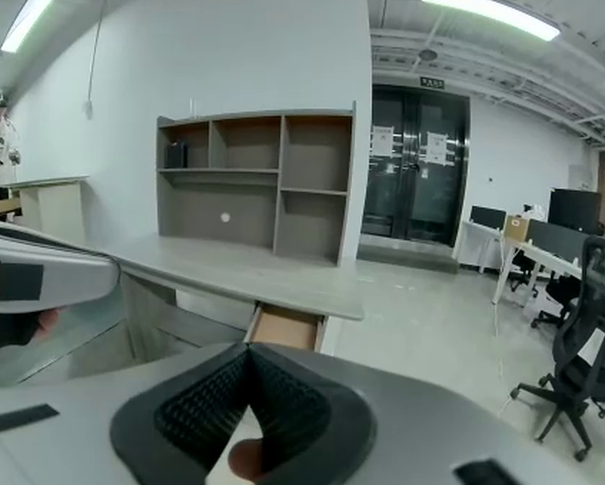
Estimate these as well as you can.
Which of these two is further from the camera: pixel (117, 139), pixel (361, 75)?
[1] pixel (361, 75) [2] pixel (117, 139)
2
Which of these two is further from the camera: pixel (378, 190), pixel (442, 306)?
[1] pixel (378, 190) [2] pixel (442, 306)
1
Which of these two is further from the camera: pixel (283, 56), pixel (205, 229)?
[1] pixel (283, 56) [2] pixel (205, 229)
2
